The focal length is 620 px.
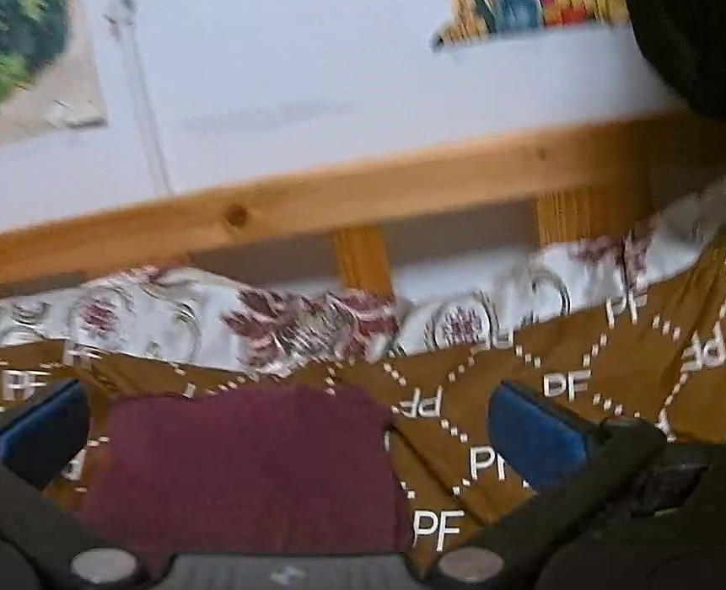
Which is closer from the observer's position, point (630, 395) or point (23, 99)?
point (630, 395)

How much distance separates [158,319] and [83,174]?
0.212 m

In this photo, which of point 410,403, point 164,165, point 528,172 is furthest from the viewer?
point 164,165

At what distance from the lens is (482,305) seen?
0.545 metres

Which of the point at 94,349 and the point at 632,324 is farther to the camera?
the point at 94,349

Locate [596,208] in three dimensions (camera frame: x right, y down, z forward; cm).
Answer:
(22.1, -7.6, 55.6)

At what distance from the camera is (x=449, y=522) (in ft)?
1.192

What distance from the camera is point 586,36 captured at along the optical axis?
56.1 cm

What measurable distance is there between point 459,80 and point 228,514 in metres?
0.449

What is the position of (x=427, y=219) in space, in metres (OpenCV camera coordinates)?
(0.062, -0.071, 0.592)

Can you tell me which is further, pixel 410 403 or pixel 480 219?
pixel 480 219

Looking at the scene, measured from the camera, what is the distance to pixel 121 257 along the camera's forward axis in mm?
598

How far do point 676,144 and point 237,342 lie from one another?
0.452 m

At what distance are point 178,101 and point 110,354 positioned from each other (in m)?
0.278

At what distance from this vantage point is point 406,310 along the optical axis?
22.87 inches

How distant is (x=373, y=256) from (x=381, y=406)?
0.635 feet

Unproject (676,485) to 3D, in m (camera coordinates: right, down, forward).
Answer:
(0.046, 0.028, 0.079)

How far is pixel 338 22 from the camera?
0.570 m

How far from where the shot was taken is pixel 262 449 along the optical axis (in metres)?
0.391

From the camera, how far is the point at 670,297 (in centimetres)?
40.8

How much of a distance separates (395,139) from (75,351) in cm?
36.3

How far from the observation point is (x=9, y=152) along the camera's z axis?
2.050 ft

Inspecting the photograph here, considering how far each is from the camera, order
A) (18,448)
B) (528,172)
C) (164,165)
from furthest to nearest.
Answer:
(164,165) > (528,172) > (18,448)
